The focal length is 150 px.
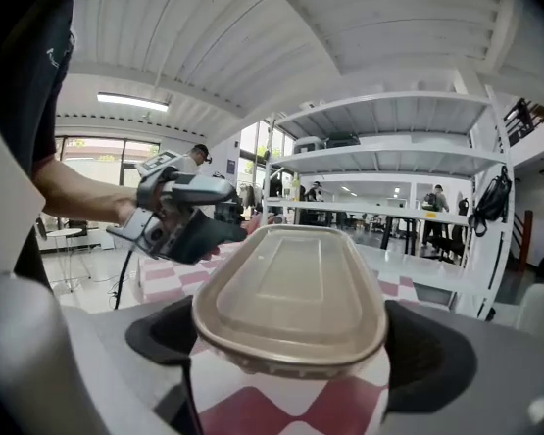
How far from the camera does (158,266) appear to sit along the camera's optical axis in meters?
0.420

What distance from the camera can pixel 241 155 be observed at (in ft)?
18.944

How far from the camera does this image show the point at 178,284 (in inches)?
13.30

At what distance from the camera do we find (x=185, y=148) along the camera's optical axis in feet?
13.665

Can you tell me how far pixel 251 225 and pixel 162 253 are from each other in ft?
7.763

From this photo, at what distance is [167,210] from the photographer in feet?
0.609

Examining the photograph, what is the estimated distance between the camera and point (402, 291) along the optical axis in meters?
0.297

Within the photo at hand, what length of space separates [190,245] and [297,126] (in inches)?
70.71

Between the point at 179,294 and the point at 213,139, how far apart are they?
474.5cm

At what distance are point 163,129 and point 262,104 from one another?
3.090m

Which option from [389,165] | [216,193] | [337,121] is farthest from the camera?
[337,121]

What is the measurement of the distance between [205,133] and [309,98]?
11.474ft

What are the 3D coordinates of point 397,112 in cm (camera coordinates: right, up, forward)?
(107.1, 96.8, 89.1)

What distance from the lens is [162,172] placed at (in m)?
0.177

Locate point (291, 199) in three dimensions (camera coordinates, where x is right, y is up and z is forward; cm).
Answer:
(19.4, 18.3, 146.5)

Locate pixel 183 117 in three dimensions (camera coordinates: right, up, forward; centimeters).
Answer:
(-227.1, 255.6, 315.2)

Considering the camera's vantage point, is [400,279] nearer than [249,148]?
Yes

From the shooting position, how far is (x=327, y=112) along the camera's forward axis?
47.18 inches

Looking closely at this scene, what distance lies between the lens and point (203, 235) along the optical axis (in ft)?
0.695

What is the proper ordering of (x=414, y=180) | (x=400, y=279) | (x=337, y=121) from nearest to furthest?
(x=400, y=279) < (x=337, y=121) < (x=414, y=180)

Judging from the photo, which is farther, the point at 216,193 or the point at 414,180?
the point at 414,180

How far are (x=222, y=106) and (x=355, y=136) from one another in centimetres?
277.3

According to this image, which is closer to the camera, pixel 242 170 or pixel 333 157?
pixel 333 157
